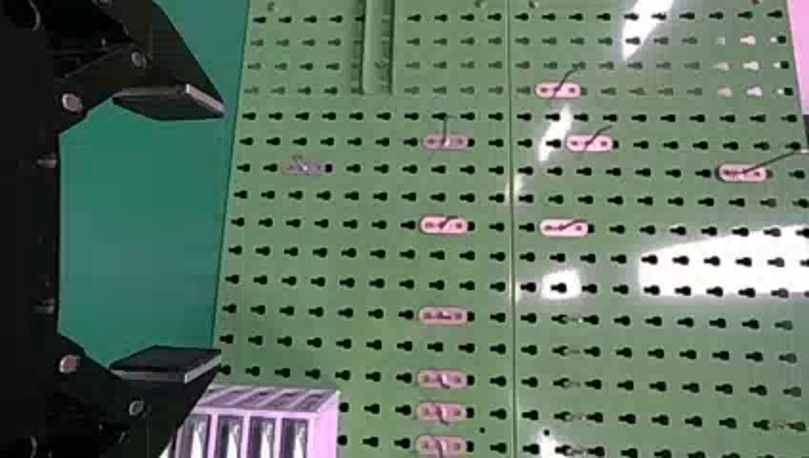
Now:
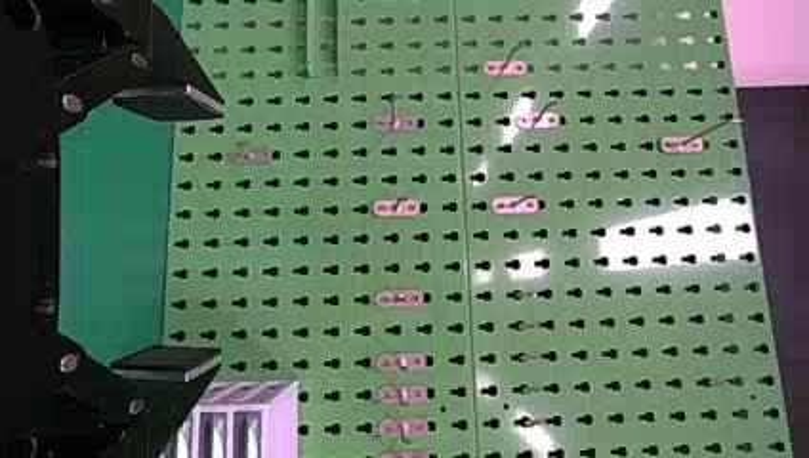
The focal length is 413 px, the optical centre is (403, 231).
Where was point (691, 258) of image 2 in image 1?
[750, 292]
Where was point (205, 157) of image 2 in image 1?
[261, 168]
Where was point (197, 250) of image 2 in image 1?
[249, 257]
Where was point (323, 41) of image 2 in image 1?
[378, 59]
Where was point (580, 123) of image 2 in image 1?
[634, 147]
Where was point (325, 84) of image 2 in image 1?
[378, 102]
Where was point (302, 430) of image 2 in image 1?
[341, 440]
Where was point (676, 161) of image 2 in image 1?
[736, 190]
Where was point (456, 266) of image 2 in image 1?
[501, 286]
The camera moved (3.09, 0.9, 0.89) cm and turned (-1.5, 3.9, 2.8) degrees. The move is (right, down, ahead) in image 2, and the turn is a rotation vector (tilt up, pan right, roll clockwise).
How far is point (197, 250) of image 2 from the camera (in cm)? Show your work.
Same point in image 1: (249, 257)
Lens distortion: small
Without the rotation = (249, 257) rotated by (1.5, -3.9, -2.8) degrees = (218, 255)
Shift in x = 218 - 197 = 21 px
Pixels from centre = 218 - 403 = -185 px
Depth = (focal length * move right - pixels from centre * move ahead) / shift = (413 * 3.09 - (-185) * 0.89) / 21 = (1276.17 - (-164.65)) / 21 = 1440.82 / 21 = 68.6 cm
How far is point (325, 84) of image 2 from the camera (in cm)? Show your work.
Same point in image 1: (378, 102)
Lens distortion: small
Without the rotation = (378, 102) rotated by (1.5, -3.9, -2.8) degrees = (343, 91)
Shift in x = 343 - 325 = 18 px
Pixels from centre = 343 - 403 = -60 px
Depth = (focal length * move right - pixels from centre * move ahead) / shift = (413 * 3.09 - (-60) * 0.89) / 18 = (1276.17 - (-53.4)) / 18 = 1329.57 / 18 = 73.9 cm
